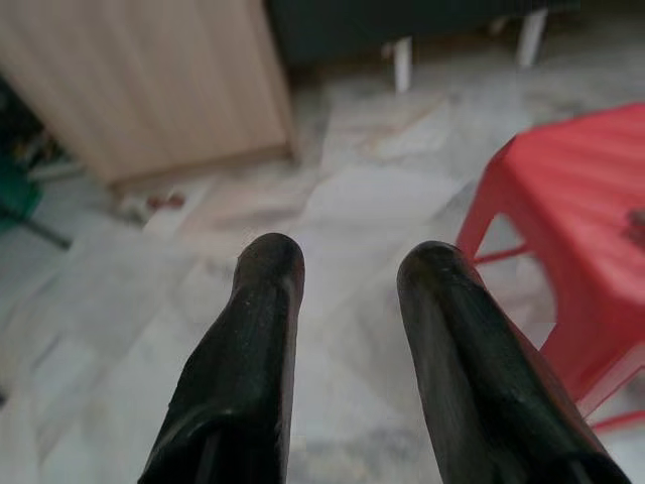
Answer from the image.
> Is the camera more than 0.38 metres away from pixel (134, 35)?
yes
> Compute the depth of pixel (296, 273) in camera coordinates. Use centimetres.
Around 9.5 centimetres.
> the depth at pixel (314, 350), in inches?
Its depth is about 32.7 inches.
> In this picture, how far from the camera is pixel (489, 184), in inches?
I'd estimate 20.1 inches.
